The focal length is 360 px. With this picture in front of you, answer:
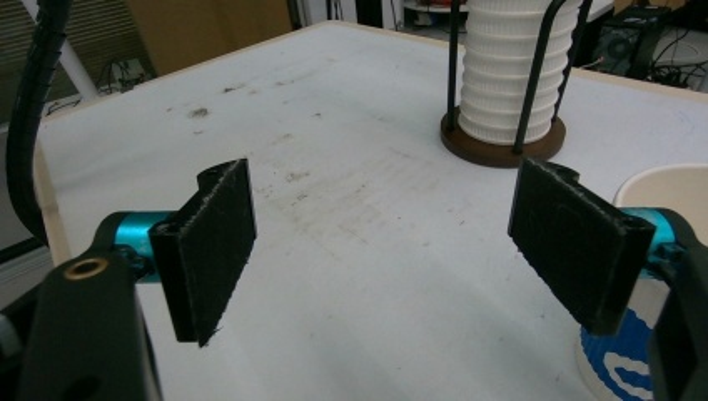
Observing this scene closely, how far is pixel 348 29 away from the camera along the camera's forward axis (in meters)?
0.661

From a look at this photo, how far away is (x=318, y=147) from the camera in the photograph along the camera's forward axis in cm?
35.4

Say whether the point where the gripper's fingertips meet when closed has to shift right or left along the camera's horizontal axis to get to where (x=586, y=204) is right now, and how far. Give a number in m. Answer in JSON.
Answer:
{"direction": "right", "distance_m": 0.041}

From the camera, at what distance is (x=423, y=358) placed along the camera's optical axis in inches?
7.29

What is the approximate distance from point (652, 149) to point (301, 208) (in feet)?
0.949

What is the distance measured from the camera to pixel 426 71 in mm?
472

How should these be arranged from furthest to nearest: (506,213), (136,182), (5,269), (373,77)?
(5,269) → (373,77) → (136,182) → (506,213)

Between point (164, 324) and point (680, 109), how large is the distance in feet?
1.520

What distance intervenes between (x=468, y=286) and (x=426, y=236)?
0.153ft

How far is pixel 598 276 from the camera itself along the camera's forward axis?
0.074 meters

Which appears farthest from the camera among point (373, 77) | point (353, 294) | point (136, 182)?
point (373, 77)

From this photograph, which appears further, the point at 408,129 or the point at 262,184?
the point at 408,129

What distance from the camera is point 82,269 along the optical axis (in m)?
0.067

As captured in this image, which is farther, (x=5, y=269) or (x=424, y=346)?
(x=5, y=269)

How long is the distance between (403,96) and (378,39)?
0.226 m

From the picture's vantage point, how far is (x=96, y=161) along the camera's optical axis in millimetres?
387

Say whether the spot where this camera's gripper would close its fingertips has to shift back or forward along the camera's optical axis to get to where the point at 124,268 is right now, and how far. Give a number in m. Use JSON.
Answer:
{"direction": "back", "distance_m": 0.047}

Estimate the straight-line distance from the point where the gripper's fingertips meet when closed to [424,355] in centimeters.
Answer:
10.8

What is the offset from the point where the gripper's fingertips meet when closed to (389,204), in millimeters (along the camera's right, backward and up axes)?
(18, -166, 3)

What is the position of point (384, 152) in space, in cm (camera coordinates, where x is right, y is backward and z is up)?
(2.8, -33.4, 4.3)

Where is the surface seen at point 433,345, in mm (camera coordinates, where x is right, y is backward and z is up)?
(42, -190, -76)

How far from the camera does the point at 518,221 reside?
0.344 ft

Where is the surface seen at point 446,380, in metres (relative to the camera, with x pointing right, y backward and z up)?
(0.045, -0.176, -0.088)

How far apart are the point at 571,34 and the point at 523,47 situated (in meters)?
0.049

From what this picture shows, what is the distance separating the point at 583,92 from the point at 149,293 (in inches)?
17.30

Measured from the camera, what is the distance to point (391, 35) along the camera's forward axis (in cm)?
60.4
